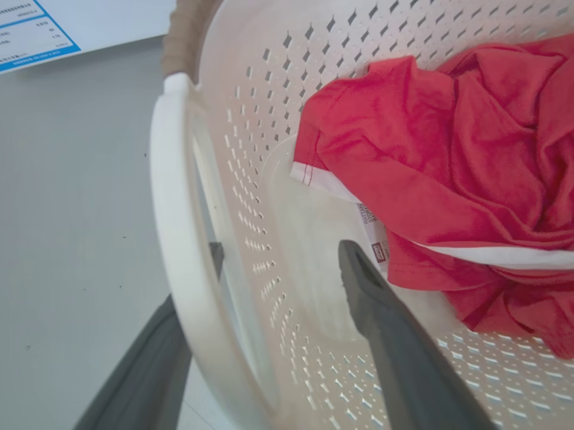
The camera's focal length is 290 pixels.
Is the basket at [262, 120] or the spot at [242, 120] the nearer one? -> spot at [242, 120]
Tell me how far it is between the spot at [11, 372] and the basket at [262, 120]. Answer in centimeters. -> 28.8
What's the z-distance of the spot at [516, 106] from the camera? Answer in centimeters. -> 17.0
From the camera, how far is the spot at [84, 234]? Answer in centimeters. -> 24.3
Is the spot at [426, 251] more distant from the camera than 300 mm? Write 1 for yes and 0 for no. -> 0
